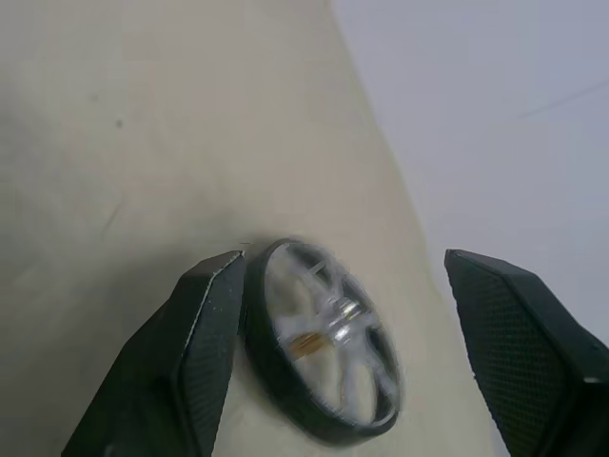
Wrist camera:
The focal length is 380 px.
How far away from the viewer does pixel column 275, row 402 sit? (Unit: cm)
12.5 cm.
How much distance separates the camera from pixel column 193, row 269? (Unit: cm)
8.0 cm.
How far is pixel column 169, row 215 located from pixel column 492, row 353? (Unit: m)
0.105 m.
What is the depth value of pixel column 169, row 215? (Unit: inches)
5.1 in.
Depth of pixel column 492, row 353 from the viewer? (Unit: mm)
78 mm.
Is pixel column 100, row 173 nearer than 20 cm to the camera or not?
Yes.
